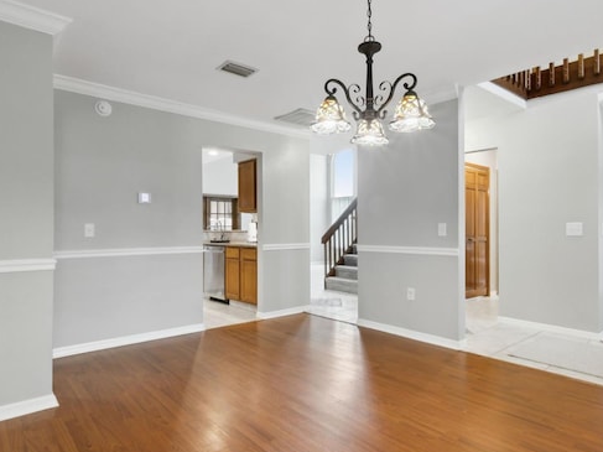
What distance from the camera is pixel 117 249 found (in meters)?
3.70

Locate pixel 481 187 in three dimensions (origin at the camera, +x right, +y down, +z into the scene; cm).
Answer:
(291, -62, 641)

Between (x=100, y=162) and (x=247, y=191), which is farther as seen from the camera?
(x=247, y=191)

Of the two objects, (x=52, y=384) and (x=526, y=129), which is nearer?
(x=52, y=384)

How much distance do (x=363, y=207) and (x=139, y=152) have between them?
100 inches

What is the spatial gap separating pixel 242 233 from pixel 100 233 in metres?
4.28

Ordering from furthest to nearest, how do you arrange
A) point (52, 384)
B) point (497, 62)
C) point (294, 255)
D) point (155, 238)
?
point (294, 255), point (155, 238), point (497, 62), point (52, 384)

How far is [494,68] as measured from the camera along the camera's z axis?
332 cm

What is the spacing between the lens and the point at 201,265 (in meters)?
4.31

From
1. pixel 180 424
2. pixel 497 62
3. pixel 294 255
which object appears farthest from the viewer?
pixel 294 255

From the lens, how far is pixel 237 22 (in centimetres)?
257

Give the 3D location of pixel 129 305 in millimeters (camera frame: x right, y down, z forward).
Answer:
(-1722, 794, 3771)

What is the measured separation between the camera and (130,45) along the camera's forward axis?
284 cm

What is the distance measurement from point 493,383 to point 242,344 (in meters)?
2.23

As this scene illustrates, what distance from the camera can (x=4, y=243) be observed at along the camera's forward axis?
232 cm

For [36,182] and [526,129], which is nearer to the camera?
[36,182]

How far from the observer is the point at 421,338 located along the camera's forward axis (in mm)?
3997

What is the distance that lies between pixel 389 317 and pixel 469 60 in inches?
104

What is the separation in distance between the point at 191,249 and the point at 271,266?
1.17 meters

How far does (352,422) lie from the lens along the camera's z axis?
7.44 feet

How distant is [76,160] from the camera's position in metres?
3.47

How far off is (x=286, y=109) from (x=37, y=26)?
7.94ft

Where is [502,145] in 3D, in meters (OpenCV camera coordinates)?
(2.44, -0.98, 4.83)
